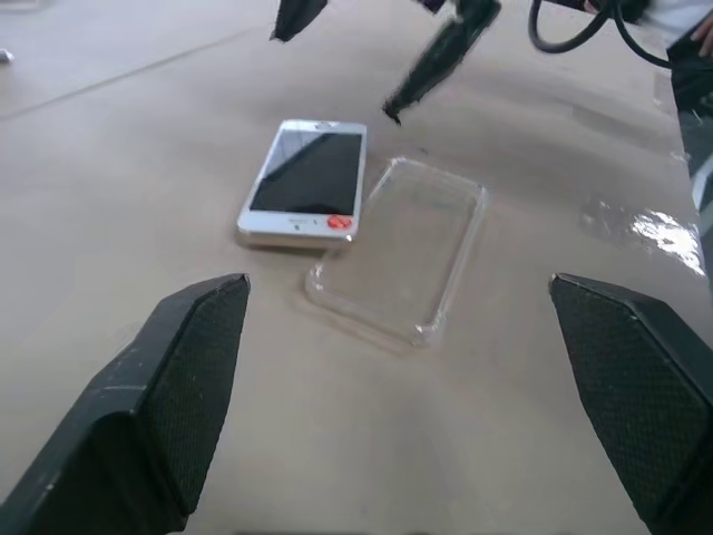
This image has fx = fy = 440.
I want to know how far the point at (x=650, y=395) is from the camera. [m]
Approximately 0.066m.
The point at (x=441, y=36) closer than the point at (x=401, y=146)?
Yep.
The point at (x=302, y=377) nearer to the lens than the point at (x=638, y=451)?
Nope.
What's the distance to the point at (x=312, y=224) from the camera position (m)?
Approximately 0.192m.
